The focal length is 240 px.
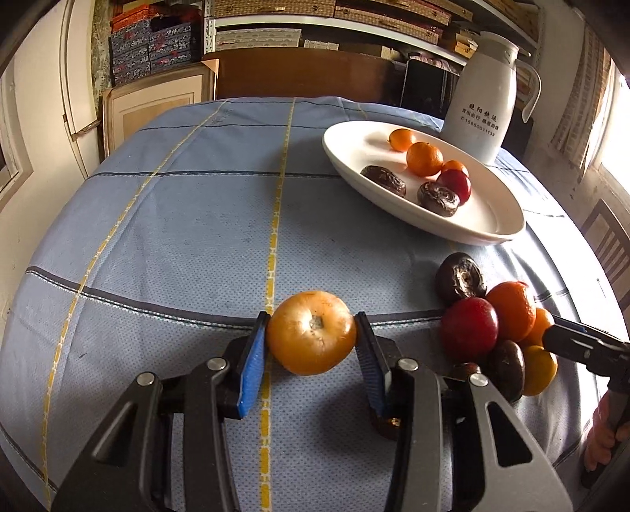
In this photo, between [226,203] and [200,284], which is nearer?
[200,284]

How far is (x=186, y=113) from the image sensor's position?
39.6cm

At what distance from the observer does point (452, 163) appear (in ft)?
0.766

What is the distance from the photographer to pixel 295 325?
103 mm

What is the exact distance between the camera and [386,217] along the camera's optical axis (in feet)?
0.700

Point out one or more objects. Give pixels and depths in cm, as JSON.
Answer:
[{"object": "white dish", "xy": [508, 229], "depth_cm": 20.1}, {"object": "yellowish fruit", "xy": [312, 333], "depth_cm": 10.1}]

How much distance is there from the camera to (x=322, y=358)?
10.0 centimetres

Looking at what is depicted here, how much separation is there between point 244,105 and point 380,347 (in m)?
0.530

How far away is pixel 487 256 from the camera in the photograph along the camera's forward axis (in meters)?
0.196

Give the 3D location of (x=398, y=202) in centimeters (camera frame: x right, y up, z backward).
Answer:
(6.3, 4.2, -16.6)

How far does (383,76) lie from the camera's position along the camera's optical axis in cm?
88.6

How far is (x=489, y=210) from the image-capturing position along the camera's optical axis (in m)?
0.241

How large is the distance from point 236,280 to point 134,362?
0.087 m

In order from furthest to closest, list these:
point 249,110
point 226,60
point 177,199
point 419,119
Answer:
point 226,60
point 419,119
point 249,110
point 177,199

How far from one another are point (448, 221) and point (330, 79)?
110.1 cm

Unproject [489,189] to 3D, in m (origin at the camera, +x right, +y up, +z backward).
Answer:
(0.248, 0.098, -0.262)

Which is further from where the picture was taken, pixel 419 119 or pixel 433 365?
pixel 419 119

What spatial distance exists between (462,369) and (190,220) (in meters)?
0.223
